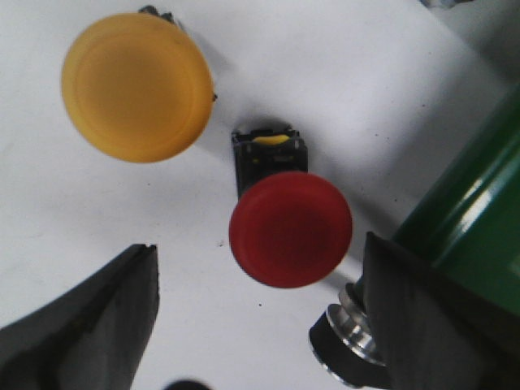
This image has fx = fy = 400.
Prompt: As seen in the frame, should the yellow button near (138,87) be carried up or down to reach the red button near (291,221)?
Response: down

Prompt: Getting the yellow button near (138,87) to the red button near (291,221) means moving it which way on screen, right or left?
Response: right

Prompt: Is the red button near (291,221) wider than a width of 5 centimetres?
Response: nope

